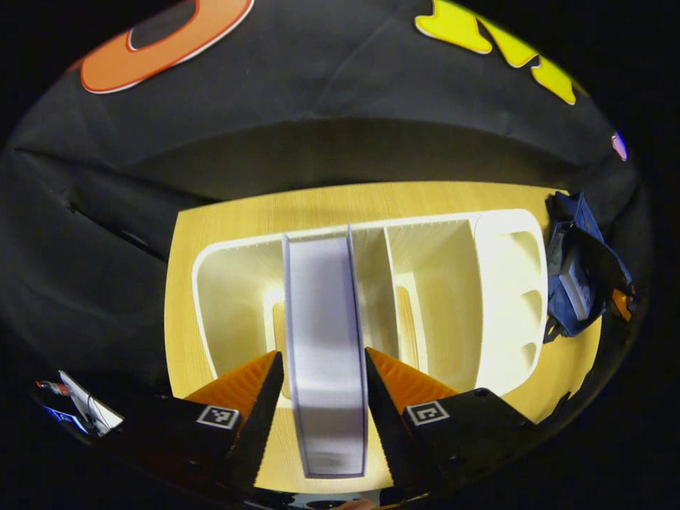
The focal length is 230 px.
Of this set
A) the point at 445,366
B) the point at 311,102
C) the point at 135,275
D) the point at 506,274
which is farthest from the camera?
the point at 135,275

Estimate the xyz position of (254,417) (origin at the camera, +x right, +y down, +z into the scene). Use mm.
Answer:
(-32, 74, 61)

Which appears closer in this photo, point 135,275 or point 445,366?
point 445,366

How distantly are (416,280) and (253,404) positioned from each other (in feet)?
0.976

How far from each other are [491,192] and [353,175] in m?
0.315

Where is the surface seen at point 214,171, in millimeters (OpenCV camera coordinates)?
(-174, -136, 258)

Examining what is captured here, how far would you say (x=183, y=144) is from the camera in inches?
7.60

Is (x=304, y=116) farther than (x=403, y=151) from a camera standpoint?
No

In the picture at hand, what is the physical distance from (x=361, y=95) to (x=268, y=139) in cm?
12.4

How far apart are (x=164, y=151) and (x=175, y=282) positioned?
0.860 feet

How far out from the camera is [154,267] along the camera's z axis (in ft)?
1.534

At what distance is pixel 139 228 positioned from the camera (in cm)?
33.6

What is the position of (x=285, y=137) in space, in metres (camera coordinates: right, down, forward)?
(-0.062, -0.161, 0.228)

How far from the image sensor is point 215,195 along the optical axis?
0.314m

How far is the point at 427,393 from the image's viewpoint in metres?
0.076

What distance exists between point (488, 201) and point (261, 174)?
43.2cm

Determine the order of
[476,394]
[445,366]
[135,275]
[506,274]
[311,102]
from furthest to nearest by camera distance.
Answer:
[135,275] > [506,274] > [445,366] > [311,102] > [476,394]

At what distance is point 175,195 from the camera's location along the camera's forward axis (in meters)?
0.285

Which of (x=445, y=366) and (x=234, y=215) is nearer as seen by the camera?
(x=445, y=366)

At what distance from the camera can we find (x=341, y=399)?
0.099m

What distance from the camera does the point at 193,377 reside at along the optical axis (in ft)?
0.867

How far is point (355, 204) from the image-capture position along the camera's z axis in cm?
37.9

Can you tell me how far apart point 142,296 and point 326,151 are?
61.6 cm
